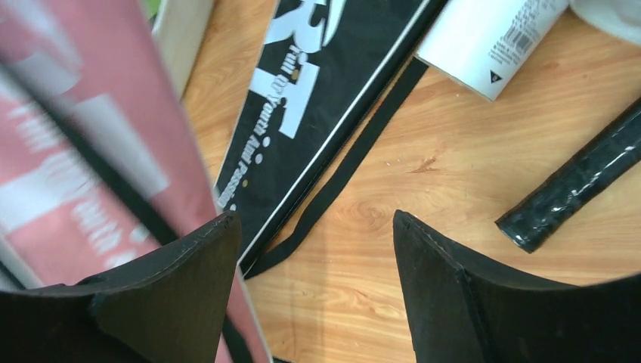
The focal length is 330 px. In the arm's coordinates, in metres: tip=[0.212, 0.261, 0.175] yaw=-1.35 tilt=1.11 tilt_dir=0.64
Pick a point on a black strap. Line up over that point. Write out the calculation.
Black strap: pixel (274, 256)
Going straight down, the gripper lands at: (436, 211)
Gap right in the picture ≈ -0.194 m
Gap up in the picture ≈ -0.054 m
Picture right, in the arm's axes = (cos(yaw), sin(yaw)) = (cos(-1.35), sin(-1.35)) = (0.219, -0.976)
Picture up, in the arm's axes = (-sin(yaw), cos(yaw)) = (0.976, 0.219)
Move = gap right * picture right + gap up * picture up = -0.194 * (0.219, -0.976) + (-0.054) * (0.976, 0.219) = (-0.095, 0.178) m
Target = tip + move = (0.212, 0.261) + (-0.095, 0.178) = (0.117, 0.439) m
Distance to move = sqrt((-0.095)^2 + 0.178^2) = 0.202 m
Lined up to begin with (within 0.02 m)? 0.202 >= 0.02, so no
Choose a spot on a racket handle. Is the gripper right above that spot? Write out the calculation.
Racket handle: pixel (611, 153)
Going straight down, the gripper lands at: (436, 211)
Gap right in the picture ≈ 0.111 m
Gap up in the picture ≈ 0.035 m
Picture right, in the arm's axes = (cos(yaw), sin(yaw)) = (cos(-1.35), sin(-1.35)) = (0.219, -0.976)
Picture up, in the arm's axes = (-sin(yaw), cos(yaw)) = (0.976, 0.219)
Move = gap right * picture right + gap up * picture up = 0.111 * (0.219, -0.976) + 0.035 * (0.976, 0.219) = (0.058, -0.101) m
Target = tip + move = (0.212, 0.261) + (0.058, -0.101) = (0.270, 0.160) m
Distance to move = sqrt(0.058^2 + (-0.101)^2) = 0.116 m
Lined up (within 0.02 m)? 0.116 >= 0.02, so no
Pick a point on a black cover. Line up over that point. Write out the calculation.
Black cover: pixel (281, 153)
Going straight down, the gripper lands at: (436, 211)
Gap right in the picture ≈ -0.172 m
Gap up in the picture ≈ 0.067 m
Picture right, in the arm's axes = (cos(yaw), sin(yaw)) = (cos(-1.35), sin(-1.35)) = (0.219, -0.976)
Picture up, in the arm's axes = (-sin(yaw), cos(yaw)) = (0.976, 0.219)
Move = gap right * picture right + gap up * picture up = -0.172 * (0.219, -0.976) + 0.067 * (0.976, 0.219) = (0.028, 0.183) m
Target = tip + move = (0.212, 0.261) + (0.028, 0.183) = (0.240, 0.444) m
Distance to move = sqrt(0.028^2 + 0.183^2) = 0.185 m
Lined up to begin with (within 0.02 m)? 0.185 >= 0.02, so no
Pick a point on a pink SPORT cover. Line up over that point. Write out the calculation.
Pink SPORT cover: pixel (78, 47)
Going straight down, the gripper lands at: (436, 211)
Gap right in the picture ≈ -0.185 m
Gap up in the picture ≈ 0.127 m
Picture right, in the arm's axes = (cos(yaw), sin(yaw)) = (cos(-1.35), sin(-1.35)) = (0.219, -0.976)
Picture up, in the arm's axes = (-sin(yaw), cos(yaw)) = (0.976, 0.219)
Move = gap right * picture right + gap up * picture up = -0.185 * (0.219, -0.976) + 0.127 * (0.976, 0.219) = (0.083, 0.208) m
Target = tip + move = (0.212, 0.261) + (0.083, 0.208) = (0.295, 0.469) m
Distance to move = sqrt(0.083^2 + 0.208^2) = 0.224 m
Lined up to begin with (within 0.02 m)? 0.224 >= 0.02, so no
